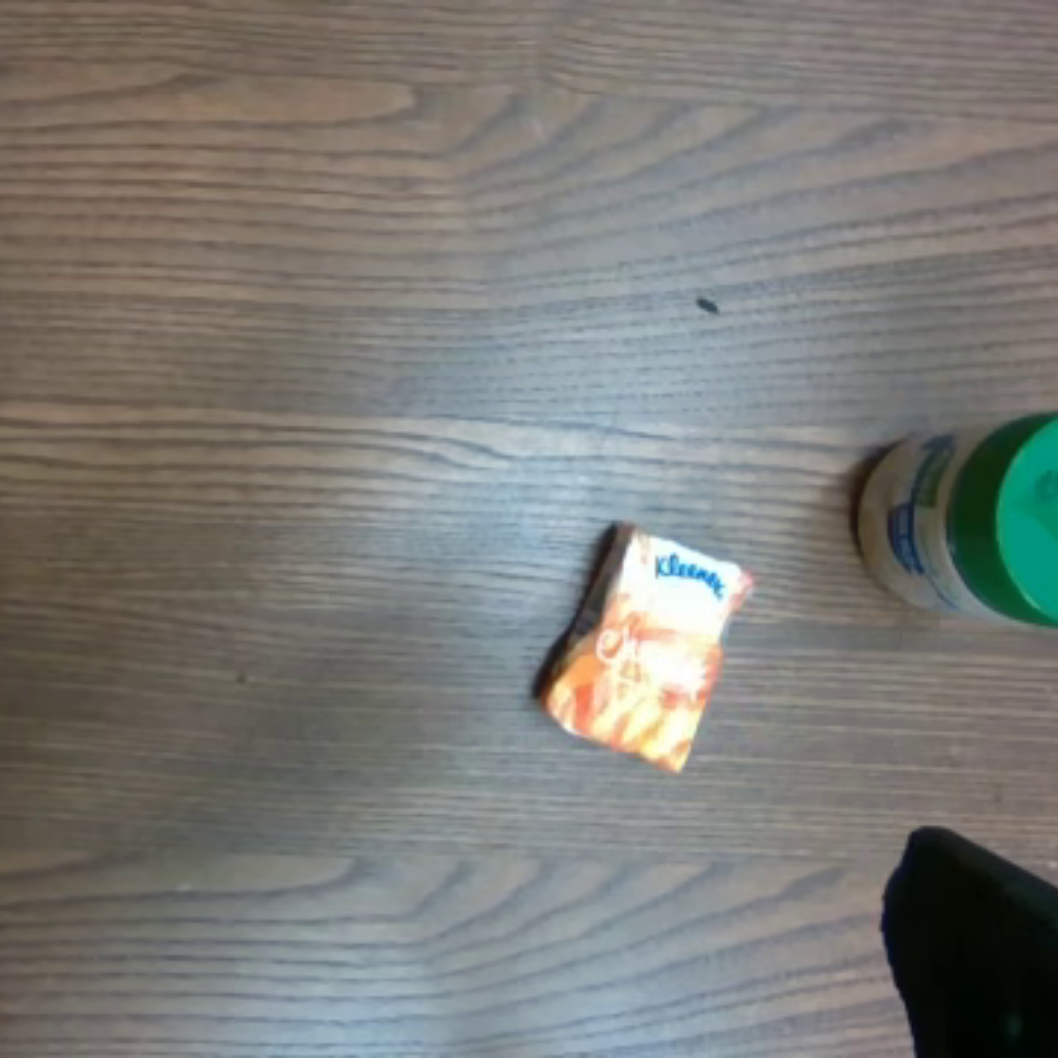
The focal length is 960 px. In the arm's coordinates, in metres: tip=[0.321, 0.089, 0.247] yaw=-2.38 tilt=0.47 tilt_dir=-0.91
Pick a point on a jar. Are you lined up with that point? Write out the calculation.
Jar: at (1033, 515)
Where the gripper would land: (387, 631)
Offset right in the picture ≈ 0.186 m
Offset up in the picture ≈ 0.041 m
Picture right, in the arm's axes = (cos(yaw), sin(yaw)) = (cos(-2.38), sin(-2.38)) = (-0.724, -0.690)
Picture up, in the arm's axes = (-sin(yaw), cos(yaw)) = (0.690, -0.724)
Move = offset right · picture right + offset up · picture up = 0.186 · (-0.724, -0.690) + 0.041 · (0.690, -0.724) = (-0.106, -0.158) m
Target = tip + move = (0.321, 0.089) + (-0.106, -0.158) = (0.215, -0.069) m
Length of the move = √((-0.106)² + (-0.158)²) = 0.190 m
Lined up (within 0.02 m)? 0.190 ≥ 0.02, so no
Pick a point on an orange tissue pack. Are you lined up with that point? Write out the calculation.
Orange tissue pack: at (642, 650)
Where the gripper would land: (387, 631)
Offset right in the picture ≈ 0.086 m
Offset up in the picture ≈ -0.003 m
Picture right, in the arm's axes = (cos(yaw), sin(yaw)) = (cos(-2.38), sin(-2.38)) = (-0.724, -0.690)
Picture up, in the arm's axes = (-sin(yaw), cos(yaw)) = (0.690, -0.724)
Move = offset right · picture right + offset up · picture up = 0.086 · (-0.724, -0.690) + (-0.003) · (0.690, -0.724) = (-0.064, -0.057) m
Target = tip + move = (0.321, 0.089) + (-0.064, -0.057) = (0.257, 0.032) m
Length of the move = √((-0.064)² + (-0.057)²) = 0.086 m
Lined up (within 0.02 m)? 0.086 ≥ 0.02, so no
